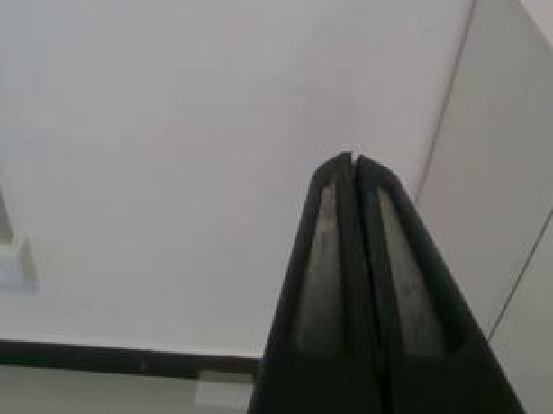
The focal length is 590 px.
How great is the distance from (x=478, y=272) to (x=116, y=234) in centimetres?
45.7

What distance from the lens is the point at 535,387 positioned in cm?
47.1

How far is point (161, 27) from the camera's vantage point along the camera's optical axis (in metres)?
0.566

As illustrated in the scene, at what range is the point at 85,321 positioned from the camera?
0.865m

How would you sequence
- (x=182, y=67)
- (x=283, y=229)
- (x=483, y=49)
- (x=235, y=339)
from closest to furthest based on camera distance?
(x=483, y=49) → (x=182, y=67) → (x=283, y=229) → (x=235, y=339)

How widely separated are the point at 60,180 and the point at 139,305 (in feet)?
0.744

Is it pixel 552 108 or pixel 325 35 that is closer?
pixel 552 108

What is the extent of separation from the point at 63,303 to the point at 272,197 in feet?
1.171

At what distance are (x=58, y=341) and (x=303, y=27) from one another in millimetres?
609

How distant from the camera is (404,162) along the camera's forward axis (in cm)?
65.4

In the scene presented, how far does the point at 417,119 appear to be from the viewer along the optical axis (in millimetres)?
617

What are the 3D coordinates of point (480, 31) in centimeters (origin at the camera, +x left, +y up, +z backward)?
(-17.8, 15.4, -50.5)

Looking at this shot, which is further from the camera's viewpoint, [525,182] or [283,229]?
[283,229]

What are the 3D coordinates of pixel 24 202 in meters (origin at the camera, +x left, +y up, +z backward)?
(0.301, 0.006, -0.720)

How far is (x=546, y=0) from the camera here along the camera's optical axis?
0.418m

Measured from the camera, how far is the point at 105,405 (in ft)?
2.952

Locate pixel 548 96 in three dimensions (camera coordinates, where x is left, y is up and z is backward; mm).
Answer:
(-170, 69, -361)

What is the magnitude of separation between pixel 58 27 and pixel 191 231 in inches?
11.08

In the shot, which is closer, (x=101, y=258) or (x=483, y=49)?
(x=483, y=49)

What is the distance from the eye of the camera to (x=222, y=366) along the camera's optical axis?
0.912 m

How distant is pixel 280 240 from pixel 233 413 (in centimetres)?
32.0

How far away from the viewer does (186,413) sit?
899mm

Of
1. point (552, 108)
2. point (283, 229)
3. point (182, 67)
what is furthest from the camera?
point (283, 229)
